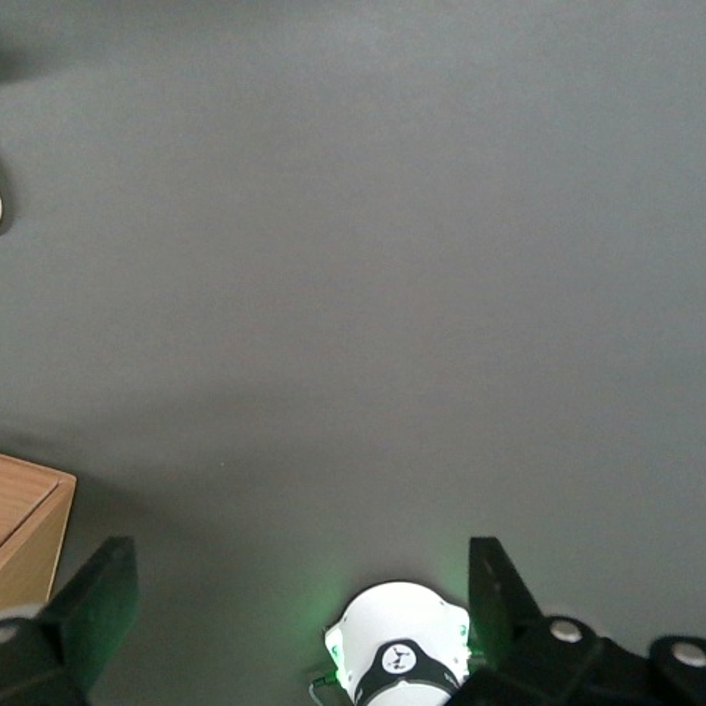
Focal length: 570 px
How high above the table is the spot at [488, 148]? approx. 0.0 centimetres
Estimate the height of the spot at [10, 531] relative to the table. approx. 12.3 centimetres
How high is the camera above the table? approx. 60.8 centimetres
